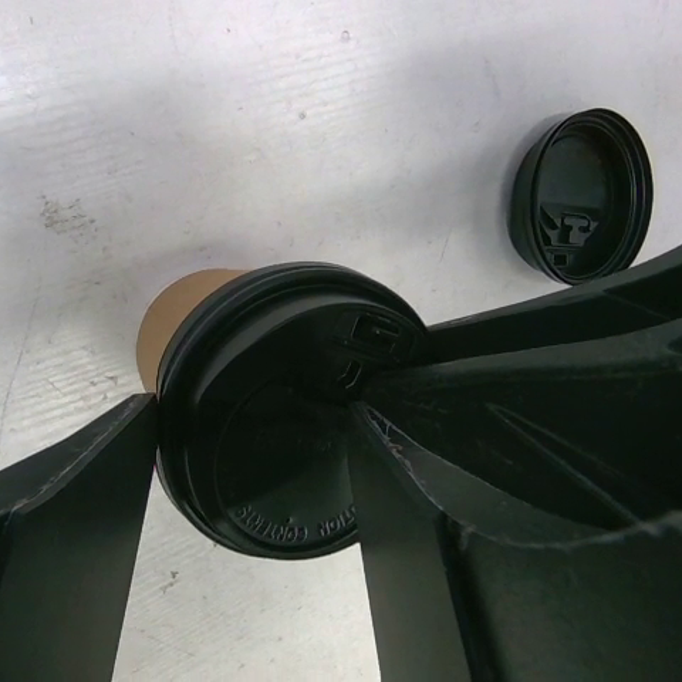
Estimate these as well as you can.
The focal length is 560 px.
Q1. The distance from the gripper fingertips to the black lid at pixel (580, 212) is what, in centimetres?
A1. About 25.4cm.

